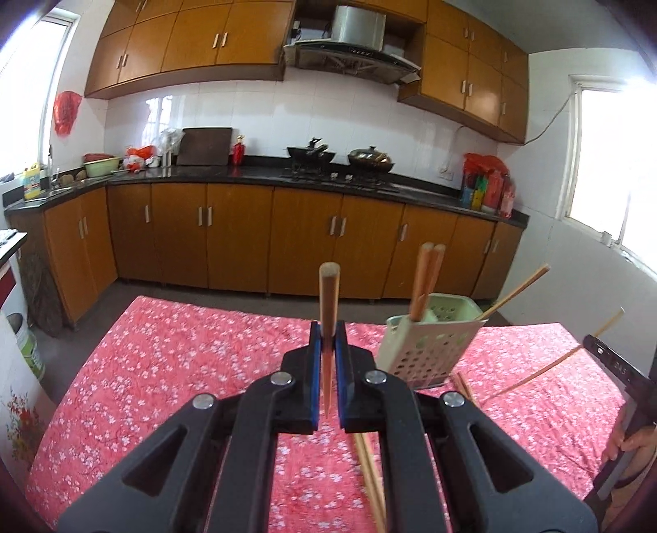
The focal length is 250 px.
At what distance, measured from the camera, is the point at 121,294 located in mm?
1254

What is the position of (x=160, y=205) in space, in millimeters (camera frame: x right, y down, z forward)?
(-971, -362, 1200)

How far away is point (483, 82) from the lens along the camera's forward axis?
122.5cm

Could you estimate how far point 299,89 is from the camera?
4.900 ft

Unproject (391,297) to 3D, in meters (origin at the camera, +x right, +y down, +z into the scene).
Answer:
(0.443, 0.207, 1.700)

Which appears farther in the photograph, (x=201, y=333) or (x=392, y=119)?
(x=392, y=119)

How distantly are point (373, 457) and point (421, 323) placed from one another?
17.6 cm

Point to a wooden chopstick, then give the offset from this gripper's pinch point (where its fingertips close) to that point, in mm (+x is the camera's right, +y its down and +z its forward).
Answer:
(329,304), offset (1, -21, -34)

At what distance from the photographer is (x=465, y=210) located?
1.469 meters

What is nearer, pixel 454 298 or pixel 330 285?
pixel 330 285

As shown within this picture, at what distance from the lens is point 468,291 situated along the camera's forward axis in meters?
1.768

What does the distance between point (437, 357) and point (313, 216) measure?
1.156 metres

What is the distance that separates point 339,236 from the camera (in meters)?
1.443

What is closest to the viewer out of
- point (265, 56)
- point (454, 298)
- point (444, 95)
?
point (454, 298)

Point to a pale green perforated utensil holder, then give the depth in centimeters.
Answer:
[427, 349], 30.1 centimeters

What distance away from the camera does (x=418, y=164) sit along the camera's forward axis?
6.057ft

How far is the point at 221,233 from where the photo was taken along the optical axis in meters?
1.336

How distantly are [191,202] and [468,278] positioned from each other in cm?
193.4

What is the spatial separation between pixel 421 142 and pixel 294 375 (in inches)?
83.92
